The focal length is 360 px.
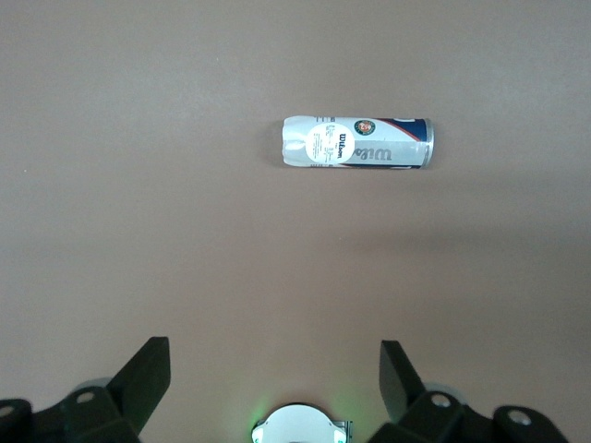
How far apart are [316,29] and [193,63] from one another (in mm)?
197

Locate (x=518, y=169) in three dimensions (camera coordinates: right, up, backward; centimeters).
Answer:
(35.9, 9.2, -57.9)

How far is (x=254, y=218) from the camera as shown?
61.8 centimetres

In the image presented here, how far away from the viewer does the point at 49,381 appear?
0.720 meters

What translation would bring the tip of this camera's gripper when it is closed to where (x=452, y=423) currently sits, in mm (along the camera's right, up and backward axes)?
(52, 9, 69)

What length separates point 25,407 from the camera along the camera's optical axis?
0.325 ft

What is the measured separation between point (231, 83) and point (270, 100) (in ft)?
0.217

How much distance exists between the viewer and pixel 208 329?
675mm

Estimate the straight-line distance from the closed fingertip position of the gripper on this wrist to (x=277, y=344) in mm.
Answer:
540

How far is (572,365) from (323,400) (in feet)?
1.543

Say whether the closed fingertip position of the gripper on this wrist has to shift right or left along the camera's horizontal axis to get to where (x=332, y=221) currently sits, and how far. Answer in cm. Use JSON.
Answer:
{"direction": "right", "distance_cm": 6.9}

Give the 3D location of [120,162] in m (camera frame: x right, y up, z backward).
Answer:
(-0.301, 0.106, -0.602)

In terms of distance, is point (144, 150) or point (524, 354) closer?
point (144, 150)

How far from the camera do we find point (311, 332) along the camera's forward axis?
2.195 feet

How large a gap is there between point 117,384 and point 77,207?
613mm

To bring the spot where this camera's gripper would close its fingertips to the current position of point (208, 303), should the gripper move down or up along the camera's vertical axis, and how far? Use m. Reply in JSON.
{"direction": "down", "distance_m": 0.082}

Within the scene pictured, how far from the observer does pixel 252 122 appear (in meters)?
0.577

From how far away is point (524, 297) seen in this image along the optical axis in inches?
24.90

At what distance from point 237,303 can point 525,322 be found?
1.727 ft

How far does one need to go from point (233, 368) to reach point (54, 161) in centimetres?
49.3

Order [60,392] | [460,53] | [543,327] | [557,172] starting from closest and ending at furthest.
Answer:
[460,53], [557,172], [543,327], [60,392]

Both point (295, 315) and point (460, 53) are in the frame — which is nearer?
point (460, 53)

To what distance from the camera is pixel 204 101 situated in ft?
1.875

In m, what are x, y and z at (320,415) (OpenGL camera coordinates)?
(0.045, -0.379, -0.708)

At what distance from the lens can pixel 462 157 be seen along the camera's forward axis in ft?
1.896

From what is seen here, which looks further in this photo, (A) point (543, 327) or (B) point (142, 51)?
(A) point (543, 327)

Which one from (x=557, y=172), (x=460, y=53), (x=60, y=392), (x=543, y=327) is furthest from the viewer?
(x=60, y=392)
